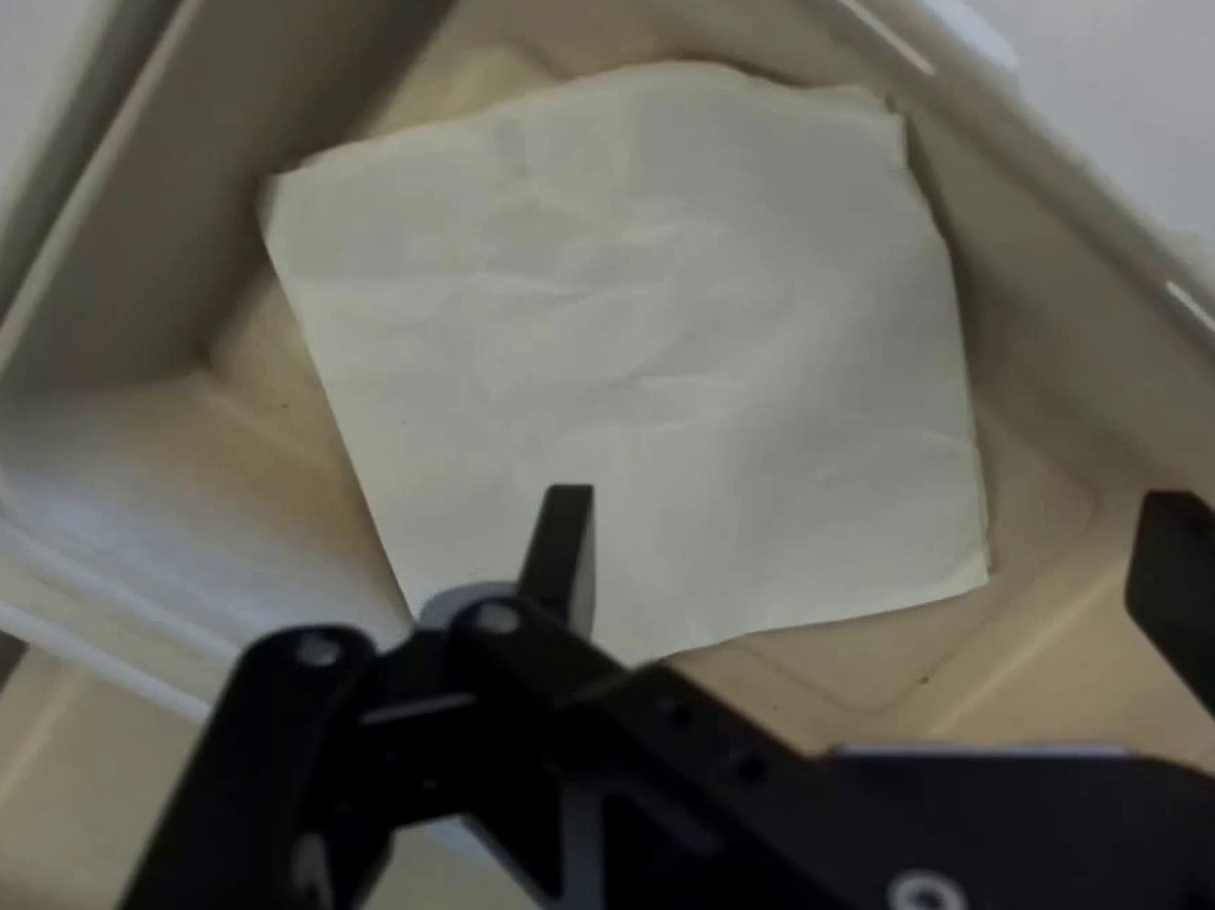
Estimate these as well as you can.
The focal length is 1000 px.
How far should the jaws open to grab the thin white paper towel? 12 cm
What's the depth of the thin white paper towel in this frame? 19 cm
